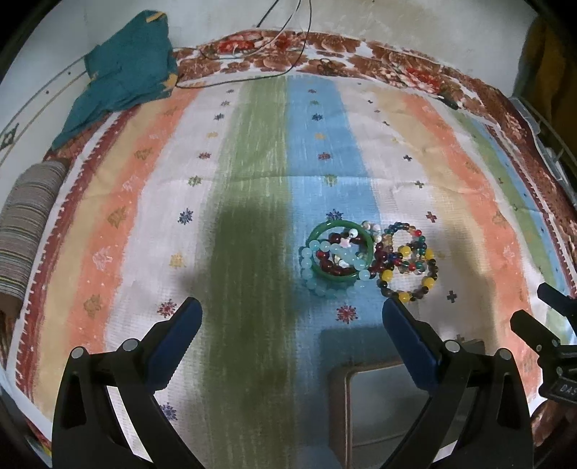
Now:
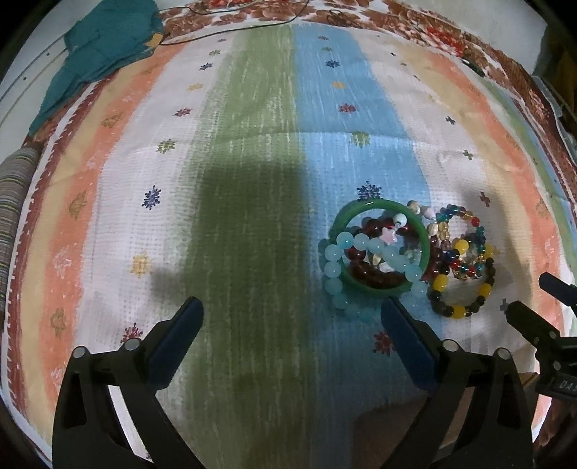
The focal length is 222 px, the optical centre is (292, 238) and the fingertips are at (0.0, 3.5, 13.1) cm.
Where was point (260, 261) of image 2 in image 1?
[261, 258]
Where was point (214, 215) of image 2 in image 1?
[231, 229]
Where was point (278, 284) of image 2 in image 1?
[273, 273]
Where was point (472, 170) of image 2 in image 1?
[421, 195]
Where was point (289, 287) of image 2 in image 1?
[279, 275]
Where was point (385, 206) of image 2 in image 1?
[344, 225]
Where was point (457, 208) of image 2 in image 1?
[402, 224]
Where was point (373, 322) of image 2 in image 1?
[336, 299]
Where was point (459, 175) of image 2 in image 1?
[408, 201]
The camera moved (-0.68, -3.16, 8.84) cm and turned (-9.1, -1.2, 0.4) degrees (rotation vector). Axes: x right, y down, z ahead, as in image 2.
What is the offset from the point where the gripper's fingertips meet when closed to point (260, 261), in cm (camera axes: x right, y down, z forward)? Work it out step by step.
Same point in image 1: (261, 258)
Lens distortion: small
Without the rotation = (261, 258) rotated by (9.1, 1.2, -0.4) degrees = (266, 223)
Parallax in y = 223 - 261 = -38 px
Pixels from centre = 223 - 238 = -15 px
Depth = (focal length * move down - pixels from centre * move ahead) / parallax = (222 * (-3.16) - (-15) * 8.84) / (-38) = (-701.52 - (-132.6)) / (-38) = -568.92 / (-38) = 15.0 cm
Right of the camera = (x - centre x) * depth / focal length = (260 - 292) * 15.0 / 222 = -2.2 cm
Down from the camera = (y - centre y) * depth / focal length = (261 - 238) * 15.0 / 222 = 1.6 cm
Offset = (right, down, depth) - fingertips = (-2.2, 1.6, 15.0) - (0.0, 3.5, 13.1) = (-2.2, -1.9, 1.9) cm
Between the fingers? no
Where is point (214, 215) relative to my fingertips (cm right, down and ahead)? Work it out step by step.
Same point in image 1: (231, 229)
Lens distortion: small
Without the rotation = (231, 229) rotated by (9.1, 1.2, -0.4) degrees = (235, 194)
Parallax in x = 235 - 214 = 21 px
Pixels from centre = 235 - 292 = -57 px
Depth = (focal length * move right - pixels from centre * move ahead) / parallax = (222 * (-0.68) - (-57) * 8.84) / 21 = (-150.96 - (-503.88)) / 21 = 352.92 / 21 = 16.8 cm
Right of the camera: about -6.2 cm
Down from the camera: about -1.8 cm
Offset = (right, down, depth) - fingertips = (-6.2, -1.8, 16.8) - (0.0, 3.5, 13.1) = (-6.2, -5.3, 3.7) cm
Between the fingers? no
